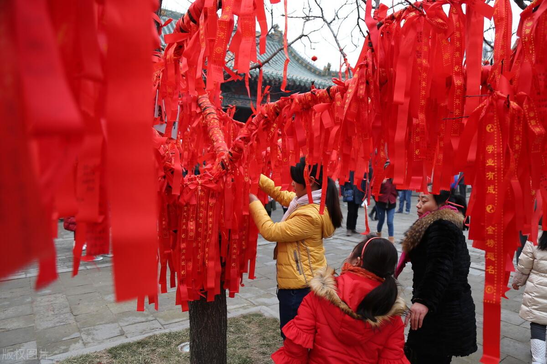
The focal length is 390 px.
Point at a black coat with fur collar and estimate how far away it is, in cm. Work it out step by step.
Pixel: (442, 285)
Edge pixels: (435, 211), (448, 354)
Apparent size = sqrt((448 - 435)^2 + (354 - 211)^2) = 144 px
Physical size ≈ 74.3 cm
Distance from the camera = focal length * physical size / apparent size = 390 * 74.3 / 144 = 201.2 cm
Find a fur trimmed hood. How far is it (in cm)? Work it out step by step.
Pixel: (331, 295)
Edge pixels: (311, 281), (400, 315)
Apparent size = sqrt((400 - 311)^2 + (315 - 281)^2) = 95 px
Physical size ≈ 40.9 cm
Distance from the camera = focal length * physical size / apparent size = 390 * 40.9 / 95 = 167.9 cm
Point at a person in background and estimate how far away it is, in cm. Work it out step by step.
Pixel: (298, 232)
Edge pixels: (283, 336), (304, 158)
Apparent size = sqrt((304 - 283)^2 + (336 - 158)^2) = 179 px
Physical size ≈ 103.9 cm
Distance from the camera = focal length * physical size / apparent size = 390 * 103.9 / 179 = 226.4 cm
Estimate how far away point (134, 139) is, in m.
0.70
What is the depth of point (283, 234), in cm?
215.6
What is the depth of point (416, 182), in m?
1.24
